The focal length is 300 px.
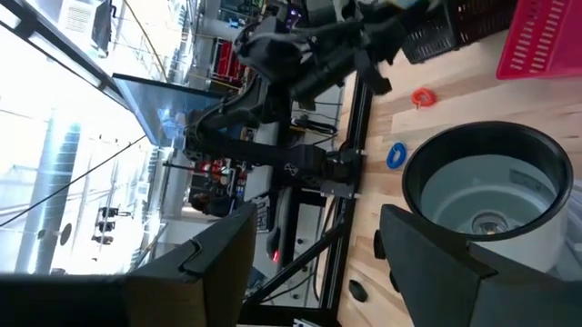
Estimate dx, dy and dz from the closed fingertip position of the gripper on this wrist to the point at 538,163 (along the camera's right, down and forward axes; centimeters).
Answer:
(18.6, -2.0, 12.3)

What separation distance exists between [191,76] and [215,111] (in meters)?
4.63

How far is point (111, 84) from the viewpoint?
3039 millimetres

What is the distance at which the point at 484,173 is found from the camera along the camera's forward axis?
288 millimetres

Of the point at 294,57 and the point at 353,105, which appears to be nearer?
the point at 294,57

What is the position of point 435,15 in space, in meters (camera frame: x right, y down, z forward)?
(0.189, -0.196, 0.385)

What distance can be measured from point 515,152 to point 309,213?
0.96 meters

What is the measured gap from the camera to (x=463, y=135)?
25.8 centimetres

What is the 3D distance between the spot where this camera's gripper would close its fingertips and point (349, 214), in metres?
0.65

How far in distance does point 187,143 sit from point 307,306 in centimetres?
50.6

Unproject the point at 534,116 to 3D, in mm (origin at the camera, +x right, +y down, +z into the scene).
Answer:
(291, -58, 350)

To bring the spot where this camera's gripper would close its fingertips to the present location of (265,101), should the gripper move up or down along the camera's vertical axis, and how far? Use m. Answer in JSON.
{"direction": "up", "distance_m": 0.116}

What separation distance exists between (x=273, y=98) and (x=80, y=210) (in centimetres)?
446.0

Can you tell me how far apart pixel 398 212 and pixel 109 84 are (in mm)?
3571

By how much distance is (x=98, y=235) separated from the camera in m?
3.99

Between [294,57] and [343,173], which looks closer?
[294,57]

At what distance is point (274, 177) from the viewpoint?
112.2 centimetres

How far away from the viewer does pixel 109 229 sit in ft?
13.30

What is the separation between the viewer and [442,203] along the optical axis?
1.011ft

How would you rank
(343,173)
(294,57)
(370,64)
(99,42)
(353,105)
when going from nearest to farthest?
(370,64) < (294,57) < (343,173) < (353,105) < (99,42)

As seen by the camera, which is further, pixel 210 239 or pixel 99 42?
pixel 99 42

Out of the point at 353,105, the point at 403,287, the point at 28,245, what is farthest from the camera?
the point at 28,245

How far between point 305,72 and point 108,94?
3360mm

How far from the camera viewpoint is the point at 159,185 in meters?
4.30

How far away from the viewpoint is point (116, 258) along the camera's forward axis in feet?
13.36

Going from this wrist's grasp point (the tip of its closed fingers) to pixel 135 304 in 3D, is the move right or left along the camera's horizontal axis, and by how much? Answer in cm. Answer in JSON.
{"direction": "left", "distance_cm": 3.1}

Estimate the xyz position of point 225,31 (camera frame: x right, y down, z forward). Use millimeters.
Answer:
(-1095, -2223, 4874)
